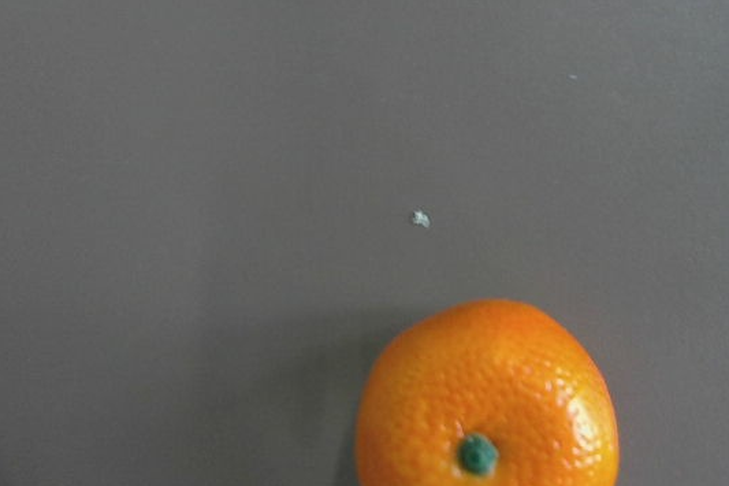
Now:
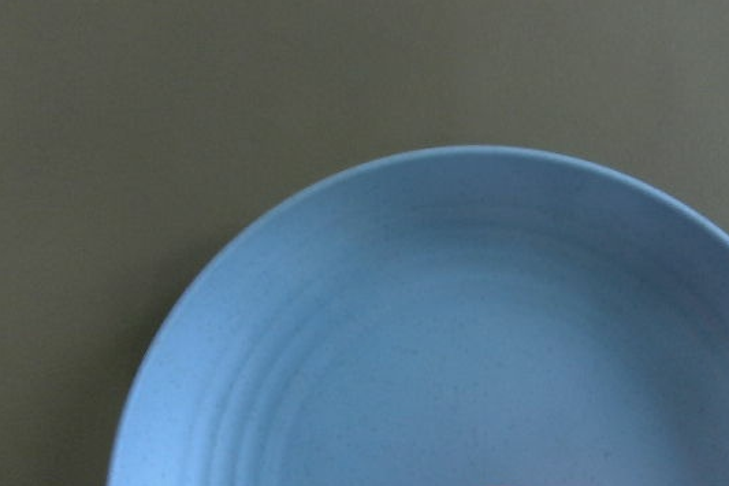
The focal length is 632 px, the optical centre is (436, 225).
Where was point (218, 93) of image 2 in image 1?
out of view
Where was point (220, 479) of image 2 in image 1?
out of view
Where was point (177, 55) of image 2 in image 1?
out of view
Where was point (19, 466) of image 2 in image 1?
out of view
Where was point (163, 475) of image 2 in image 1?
out of view
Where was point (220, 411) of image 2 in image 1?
out of view
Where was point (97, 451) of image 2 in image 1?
out of view
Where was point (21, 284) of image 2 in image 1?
out of view
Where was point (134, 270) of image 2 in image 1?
out of view
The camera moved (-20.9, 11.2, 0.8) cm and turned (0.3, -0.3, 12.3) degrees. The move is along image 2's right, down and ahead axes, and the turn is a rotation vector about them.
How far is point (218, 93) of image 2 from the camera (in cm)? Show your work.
Match in image 1: out of view, so can't triangulate
Estimated depth ≈ 23.8 cm
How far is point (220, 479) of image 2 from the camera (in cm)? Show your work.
Match in image 1: out of view, so can't triangulate
Estimated depth ≈ 20.3 cm
